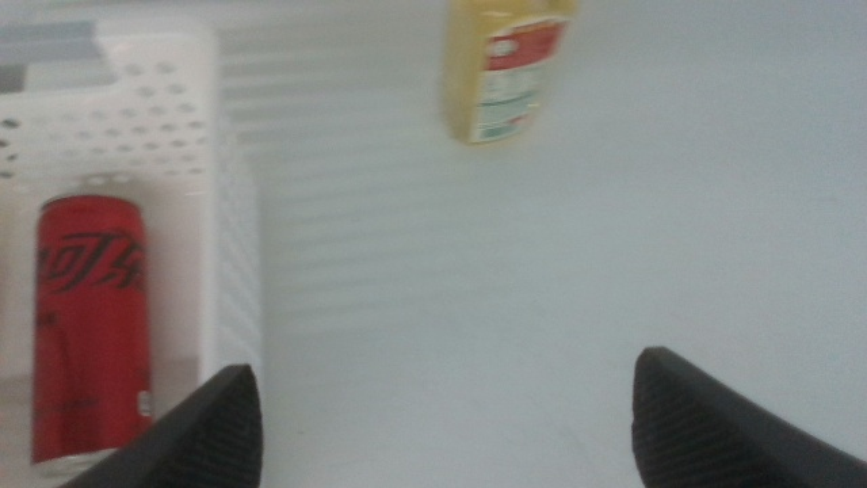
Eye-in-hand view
Can you estimate how long the can @ (88,326) is, in millimeters? Return JSON.

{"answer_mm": 133}

distance from camera to the yellow-liquid bottle @ (508,68), in millimeters? Return JSON.

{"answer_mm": 344}

